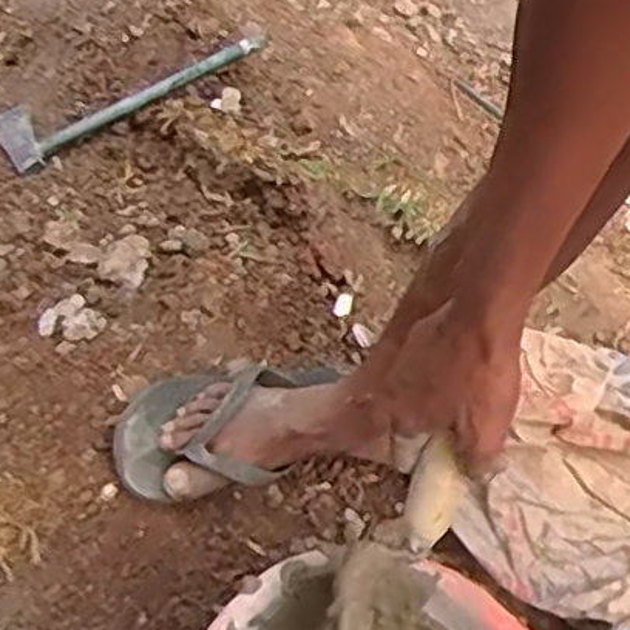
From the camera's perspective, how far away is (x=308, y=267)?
1007 millimetres

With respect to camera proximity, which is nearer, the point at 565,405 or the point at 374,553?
the point at 374,553

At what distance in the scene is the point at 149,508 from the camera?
826 mm

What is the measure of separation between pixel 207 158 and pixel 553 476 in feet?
1.65

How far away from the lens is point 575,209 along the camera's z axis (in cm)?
50.3

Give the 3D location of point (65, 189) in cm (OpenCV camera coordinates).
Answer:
(-27.8, -14.1, 100.3)

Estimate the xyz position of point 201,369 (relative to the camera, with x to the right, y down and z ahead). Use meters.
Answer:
(-0.114, 0.053, 0.923)

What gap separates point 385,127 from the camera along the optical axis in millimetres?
1080

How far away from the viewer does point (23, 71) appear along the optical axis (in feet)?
3.50

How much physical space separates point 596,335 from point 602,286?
73 mm

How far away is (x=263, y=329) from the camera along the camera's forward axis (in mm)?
970

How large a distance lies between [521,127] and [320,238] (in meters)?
0.56

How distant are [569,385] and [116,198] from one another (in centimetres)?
52.8

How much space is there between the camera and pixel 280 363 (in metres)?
0.96

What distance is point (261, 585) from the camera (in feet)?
2.17

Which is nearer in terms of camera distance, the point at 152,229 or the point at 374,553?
the point at 374,553

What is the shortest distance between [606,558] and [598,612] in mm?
60

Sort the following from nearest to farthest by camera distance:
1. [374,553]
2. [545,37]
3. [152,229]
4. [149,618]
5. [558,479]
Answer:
[545,37] < [374,553] < [149,618] < [558,479] < [152,229]

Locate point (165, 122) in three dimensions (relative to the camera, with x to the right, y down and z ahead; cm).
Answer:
(-17.0, -21.9, 100.8)

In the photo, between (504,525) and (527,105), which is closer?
(527,105)

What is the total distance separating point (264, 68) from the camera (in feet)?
3.52

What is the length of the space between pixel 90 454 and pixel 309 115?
0.47 m

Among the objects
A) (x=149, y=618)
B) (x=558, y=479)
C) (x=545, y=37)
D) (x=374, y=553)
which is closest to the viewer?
(x=545, y=37)
